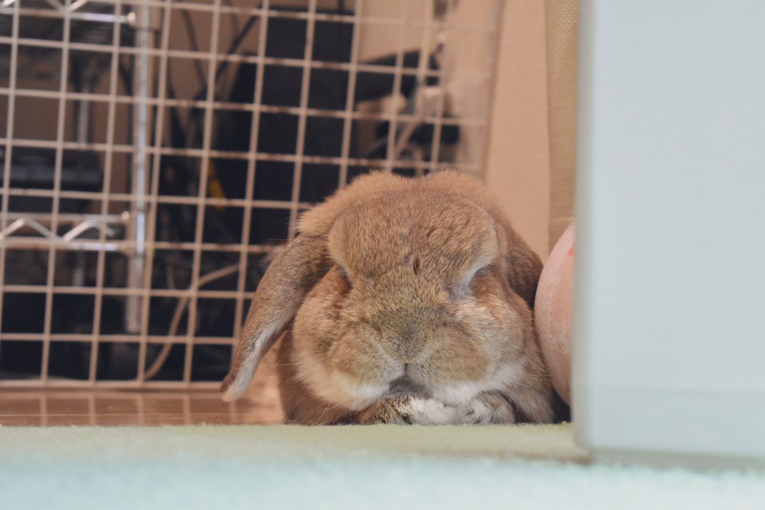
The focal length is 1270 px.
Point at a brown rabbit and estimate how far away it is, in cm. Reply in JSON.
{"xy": [400, 309], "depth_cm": 59.2}
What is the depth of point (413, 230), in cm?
61.7
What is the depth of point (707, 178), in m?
0.445
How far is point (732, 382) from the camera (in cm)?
44.6
